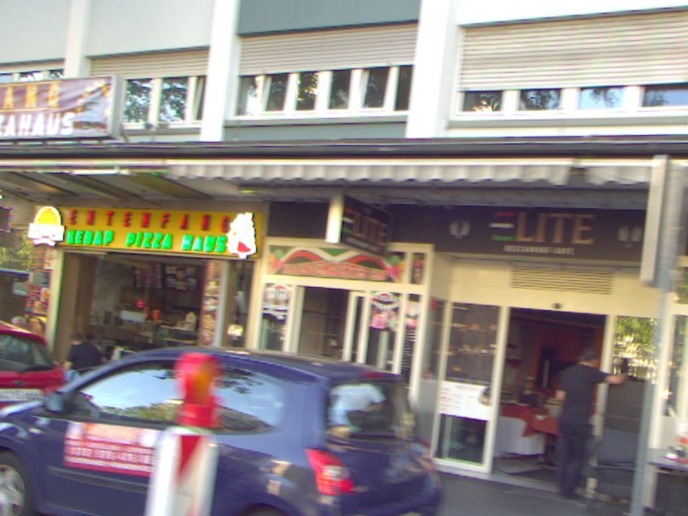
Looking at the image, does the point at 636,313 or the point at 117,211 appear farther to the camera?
the point at 117,211

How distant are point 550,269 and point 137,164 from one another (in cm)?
550

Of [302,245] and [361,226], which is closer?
[361,226]

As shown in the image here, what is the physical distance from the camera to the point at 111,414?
6.09 metres

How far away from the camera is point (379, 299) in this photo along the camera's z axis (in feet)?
38.0

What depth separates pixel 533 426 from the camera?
13.3 metres

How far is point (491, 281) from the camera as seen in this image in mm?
11519

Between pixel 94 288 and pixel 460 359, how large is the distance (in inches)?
432

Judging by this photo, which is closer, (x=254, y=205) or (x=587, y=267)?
(x=587, y=267)

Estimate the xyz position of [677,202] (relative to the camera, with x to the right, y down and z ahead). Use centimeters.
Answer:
(244, -40, 608)

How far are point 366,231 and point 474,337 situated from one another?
2112mm

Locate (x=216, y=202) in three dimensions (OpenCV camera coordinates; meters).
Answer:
(-1.91, -0.78, 13.39)

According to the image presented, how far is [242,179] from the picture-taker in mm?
10299

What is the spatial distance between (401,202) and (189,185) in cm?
322

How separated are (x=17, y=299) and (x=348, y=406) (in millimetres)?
14636

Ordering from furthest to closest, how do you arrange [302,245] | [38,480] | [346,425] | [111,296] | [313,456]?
[111,296]
[302,245]
[38,480]
[346,425]
[313,456]

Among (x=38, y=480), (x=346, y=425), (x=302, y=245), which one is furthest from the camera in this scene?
(x=302, y=245)

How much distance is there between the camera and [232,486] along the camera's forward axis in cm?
509

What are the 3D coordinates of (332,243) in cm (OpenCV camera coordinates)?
(-13, -15, 1046)

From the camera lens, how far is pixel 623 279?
1052 centimetres

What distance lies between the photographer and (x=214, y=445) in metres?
3.47

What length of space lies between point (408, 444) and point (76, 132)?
328 inches

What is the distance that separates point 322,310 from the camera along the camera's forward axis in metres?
14.0
